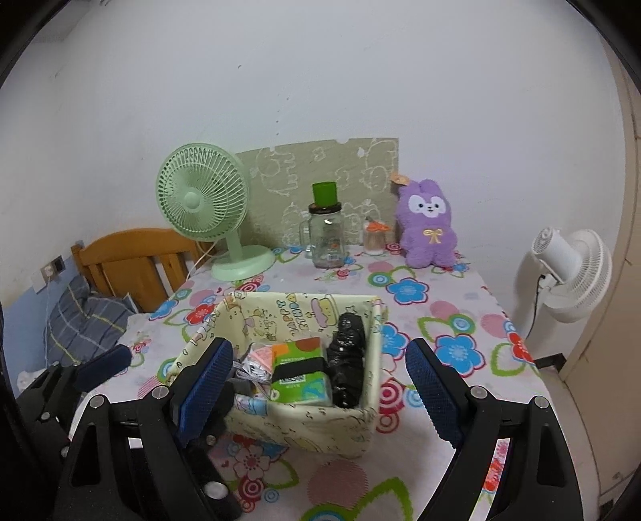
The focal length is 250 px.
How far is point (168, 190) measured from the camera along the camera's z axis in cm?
41.7

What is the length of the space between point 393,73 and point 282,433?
711 millimetres

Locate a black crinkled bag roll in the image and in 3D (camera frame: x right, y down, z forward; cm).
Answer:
[346, 360], at (2.7, 8.6, 23.5)

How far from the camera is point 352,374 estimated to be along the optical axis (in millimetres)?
223

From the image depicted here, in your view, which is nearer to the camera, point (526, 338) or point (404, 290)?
point (404, 290)

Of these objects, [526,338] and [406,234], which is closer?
[406,234]

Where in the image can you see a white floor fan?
(568, 273)

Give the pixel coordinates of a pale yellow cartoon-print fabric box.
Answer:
[376, 320]

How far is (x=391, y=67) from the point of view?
1.390 ft

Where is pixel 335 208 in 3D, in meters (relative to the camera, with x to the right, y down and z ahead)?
(0.034, -0.137, 0.497)

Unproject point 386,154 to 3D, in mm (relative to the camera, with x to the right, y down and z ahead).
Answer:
(167, -296, 542)

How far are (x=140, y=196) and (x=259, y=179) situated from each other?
1.530 feet

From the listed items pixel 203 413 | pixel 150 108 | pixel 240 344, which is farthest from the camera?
pixel 150 108

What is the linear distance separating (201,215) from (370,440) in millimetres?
460

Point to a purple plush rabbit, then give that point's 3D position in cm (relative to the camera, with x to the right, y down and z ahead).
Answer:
(428, 228), at (23.7, -10.0, 49.0)

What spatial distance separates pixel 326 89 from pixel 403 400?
2.115ft

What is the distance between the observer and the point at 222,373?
9.5cm

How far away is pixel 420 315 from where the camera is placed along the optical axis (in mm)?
378

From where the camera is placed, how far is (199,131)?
551mm

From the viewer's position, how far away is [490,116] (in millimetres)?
431

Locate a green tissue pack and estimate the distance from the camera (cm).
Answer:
(295, 392), 19.4 cm

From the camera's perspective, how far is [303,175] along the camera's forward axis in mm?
597
